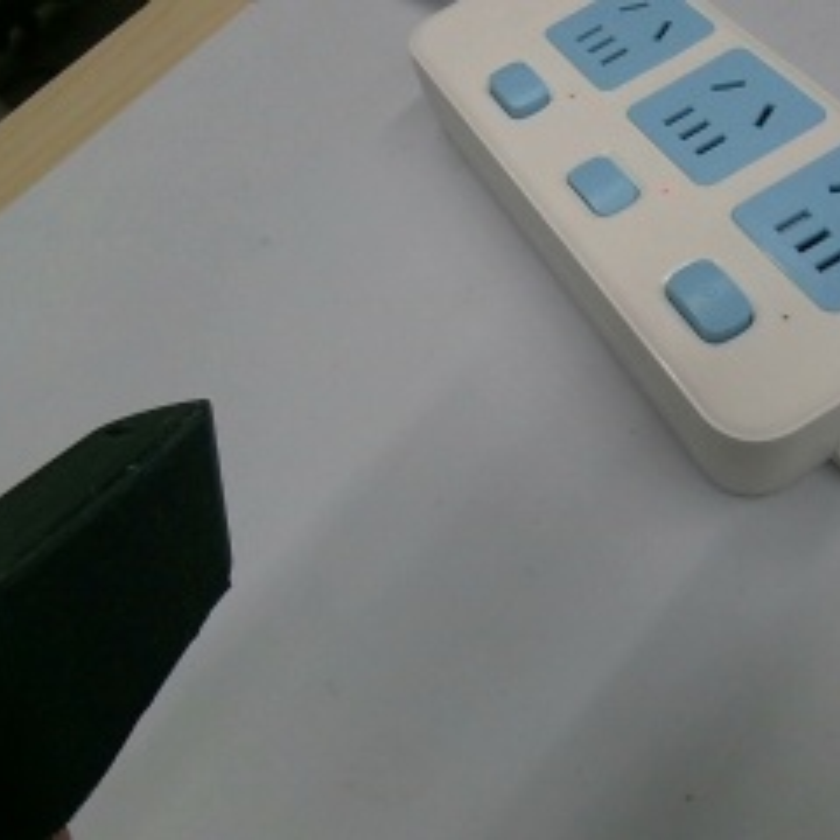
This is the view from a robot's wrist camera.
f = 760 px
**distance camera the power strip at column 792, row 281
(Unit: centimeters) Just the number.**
15.4

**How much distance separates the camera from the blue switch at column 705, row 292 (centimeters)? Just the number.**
15.4

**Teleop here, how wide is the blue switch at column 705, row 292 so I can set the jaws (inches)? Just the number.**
0.5

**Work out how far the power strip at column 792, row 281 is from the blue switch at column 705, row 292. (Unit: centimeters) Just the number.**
1.8

